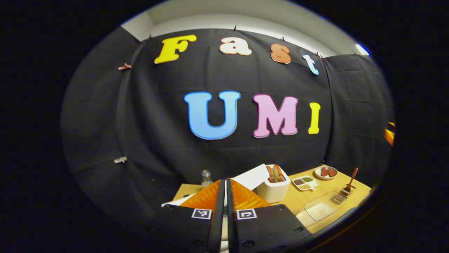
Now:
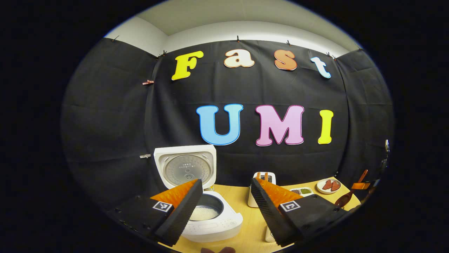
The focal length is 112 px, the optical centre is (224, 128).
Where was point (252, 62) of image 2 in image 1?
[250, 51]
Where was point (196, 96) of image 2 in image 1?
[184, 82]
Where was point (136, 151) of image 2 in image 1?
[109, 155]
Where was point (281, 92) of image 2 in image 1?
[277, 83]
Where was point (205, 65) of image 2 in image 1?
[197, 49]
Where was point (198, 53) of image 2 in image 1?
[190, 36]
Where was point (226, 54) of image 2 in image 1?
[222, 40]
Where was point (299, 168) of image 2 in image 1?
[294, 158]
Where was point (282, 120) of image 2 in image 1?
[278, 110]
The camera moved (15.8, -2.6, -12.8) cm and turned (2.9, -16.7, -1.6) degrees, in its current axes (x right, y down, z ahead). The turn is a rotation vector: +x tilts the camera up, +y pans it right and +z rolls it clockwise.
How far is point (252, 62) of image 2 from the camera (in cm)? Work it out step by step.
Same point in image 1: (250, 51)
Lens distortion: too large to triangulate
Depth by eye ~ 71.0 cm
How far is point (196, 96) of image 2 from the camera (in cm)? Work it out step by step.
Same point in image 1: (184, 82)
Lens distortion: too large to triangulate
Depth by eye ~ 78.3 cm
